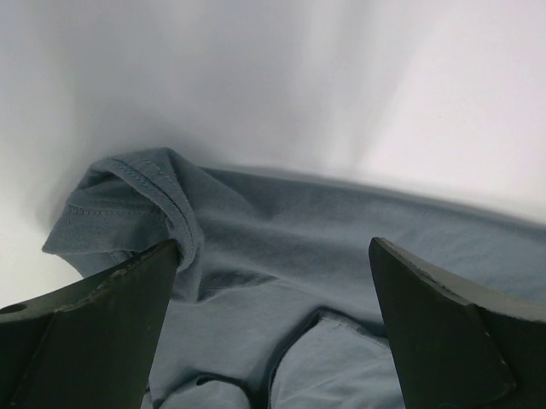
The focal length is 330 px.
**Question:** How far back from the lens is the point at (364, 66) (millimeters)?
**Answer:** The depth is 153 millimeters.

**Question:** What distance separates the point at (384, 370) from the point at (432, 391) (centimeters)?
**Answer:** Roughly 18.2 centimeters.

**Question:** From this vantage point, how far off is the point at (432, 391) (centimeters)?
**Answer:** Somewhere near 9.1 centimeters.

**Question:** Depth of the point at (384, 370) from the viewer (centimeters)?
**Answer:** Somewhere near 25.1 centimeters.

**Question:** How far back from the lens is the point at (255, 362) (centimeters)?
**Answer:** Around 23.3 centimeters.

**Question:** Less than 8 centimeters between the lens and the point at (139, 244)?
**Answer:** no

